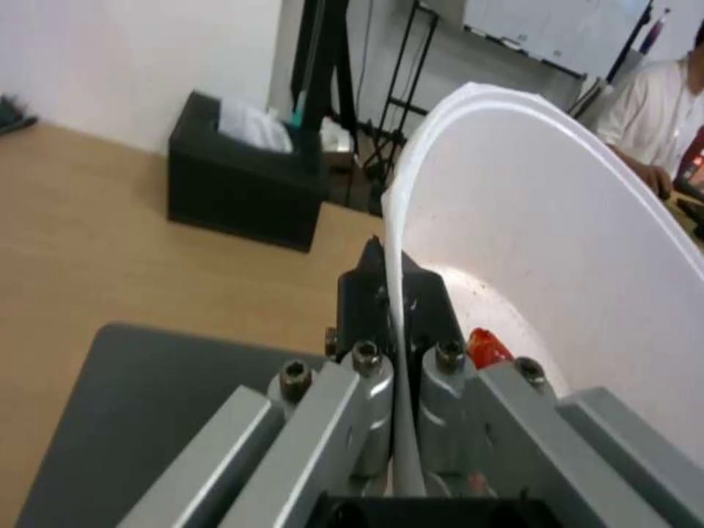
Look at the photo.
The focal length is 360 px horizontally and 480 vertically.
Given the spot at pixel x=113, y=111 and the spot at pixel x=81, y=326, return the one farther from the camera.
The spot at pixel x=113, y=111
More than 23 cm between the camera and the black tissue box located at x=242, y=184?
Yes
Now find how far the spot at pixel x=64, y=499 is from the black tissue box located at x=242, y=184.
30.1 cm
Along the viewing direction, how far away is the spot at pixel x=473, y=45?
265.3 cm
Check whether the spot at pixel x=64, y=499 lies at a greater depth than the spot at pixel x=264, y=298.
No
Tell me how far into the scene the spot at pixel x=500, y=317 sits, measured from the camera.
22.8 cm
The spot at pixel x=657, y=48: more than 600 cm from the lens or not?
No
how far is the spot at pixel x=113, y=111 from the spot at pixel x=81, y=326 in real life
28.5 cm
